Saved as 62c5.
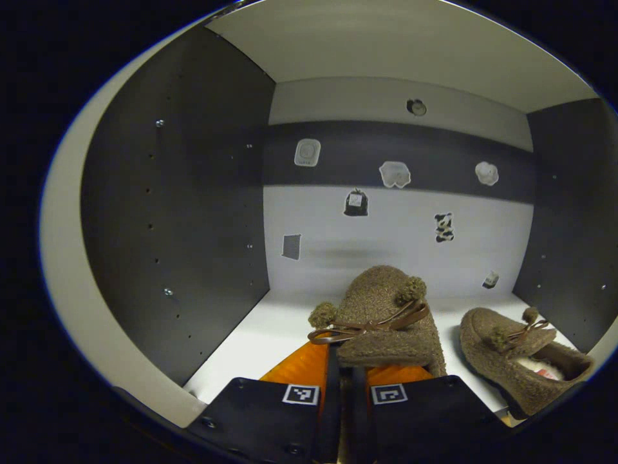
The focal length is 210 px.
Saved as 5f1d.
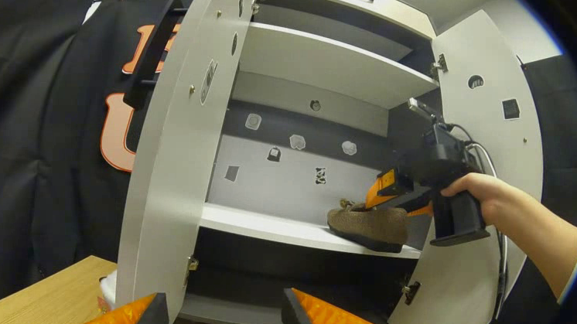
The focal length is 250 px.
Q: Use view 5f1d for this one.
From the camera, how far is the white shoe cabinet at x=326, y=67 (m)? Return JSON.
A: {"estimate_m": 0.640}
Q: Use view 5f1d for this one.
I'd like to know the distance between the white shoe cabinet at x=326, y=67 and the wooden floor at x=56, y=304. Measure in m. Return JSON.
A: {"estimate_m": 1.001}
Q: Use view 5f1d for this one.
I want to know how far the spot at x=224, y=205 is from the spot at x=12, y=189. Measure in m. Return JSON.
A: {"estimate_m": 0.809}
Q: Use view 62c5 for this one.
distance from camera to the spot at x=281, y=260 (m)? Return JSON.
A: {"estimate_m": 0.344}
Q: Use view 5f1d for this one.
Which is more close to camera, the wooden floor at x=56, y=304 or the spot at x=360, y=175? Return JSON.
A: {"estimate": "wooden floor at x=56, y=304"}
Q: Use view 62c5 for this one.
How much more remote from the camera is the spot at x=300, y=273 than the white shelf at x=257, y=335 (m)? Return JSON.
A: {"estimate_m": 0.115}
